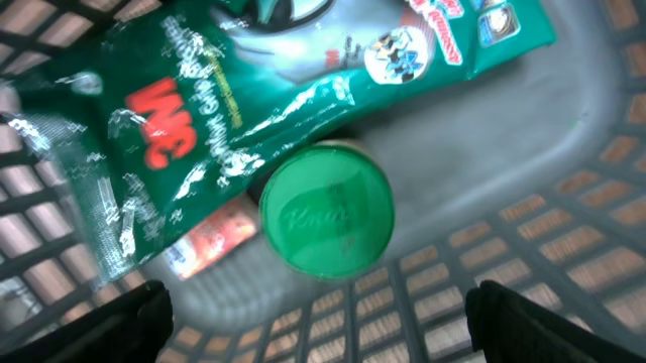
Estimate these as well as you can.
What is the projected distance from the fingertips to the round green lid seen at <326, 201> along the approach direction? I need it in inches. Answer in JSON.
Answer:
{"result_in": 2.6}
